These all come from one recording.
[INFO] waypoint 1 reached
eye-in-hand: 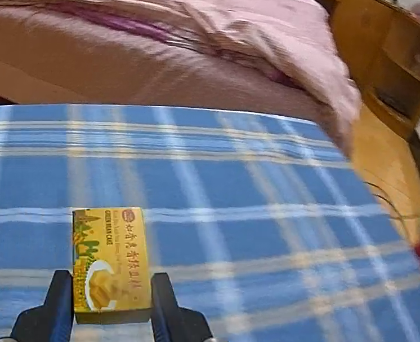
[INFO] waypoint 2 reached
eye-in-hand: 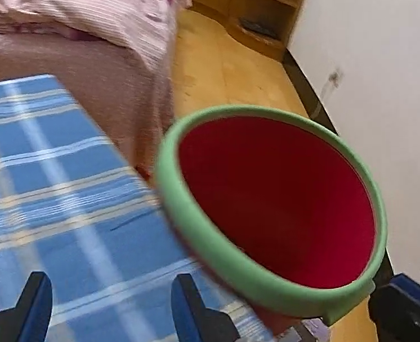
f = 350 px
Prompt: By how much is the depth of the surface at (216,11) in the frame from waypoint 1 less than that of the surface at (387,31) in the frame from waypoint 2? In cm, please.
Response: 41.4

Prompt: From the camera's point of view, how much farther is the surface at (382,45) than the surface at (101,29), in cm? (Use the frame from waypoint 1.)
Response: 156.4

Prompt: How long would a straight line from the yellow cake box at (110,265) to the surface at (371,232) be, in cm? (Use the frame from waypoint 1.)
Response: 26.7

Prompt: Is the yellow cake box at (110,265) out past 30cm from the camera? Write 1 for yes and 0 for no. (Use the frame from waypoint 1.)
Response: 0

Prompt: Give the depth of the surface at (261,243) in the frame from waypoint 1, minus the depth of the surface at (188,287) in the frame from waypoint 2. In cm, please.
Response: 13.5

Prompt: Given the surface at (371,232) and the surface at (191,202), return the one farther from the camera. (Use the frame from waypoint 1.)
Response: surface at (371,232)

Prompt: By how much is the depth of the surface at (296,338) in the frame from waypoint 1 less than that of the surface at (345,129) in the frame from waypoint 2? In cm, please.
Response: 132.7

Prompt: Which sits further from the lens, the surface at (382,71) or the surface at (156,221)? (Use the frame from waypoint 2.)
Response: surface at (382,71)

